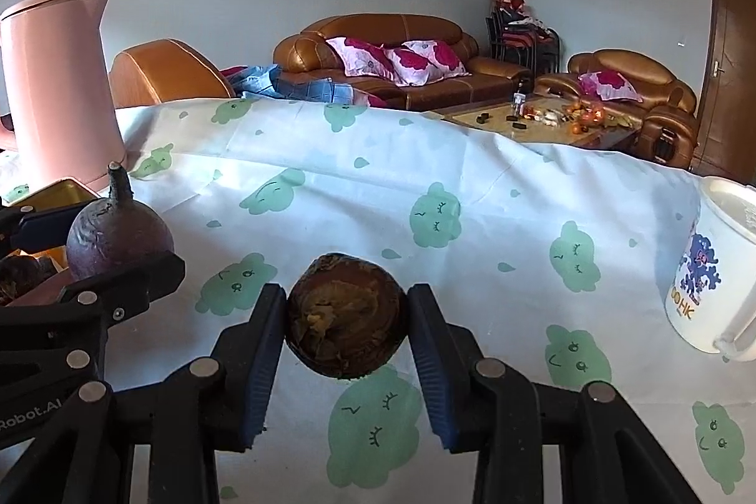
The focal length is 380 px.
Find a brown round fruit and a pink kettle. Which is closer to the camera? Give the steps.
Brown round fruit: at (347, 313), depth ≈ 10.6 cm
Pink kettle: at (66, 133), depth ≈ 32.4 cm
Comparison: 10.6 < 32.4
Closer: brown round fruit
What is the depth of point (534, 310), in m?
0.22
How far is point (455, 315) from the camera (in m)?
0.22
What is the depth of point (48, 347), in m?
0.08
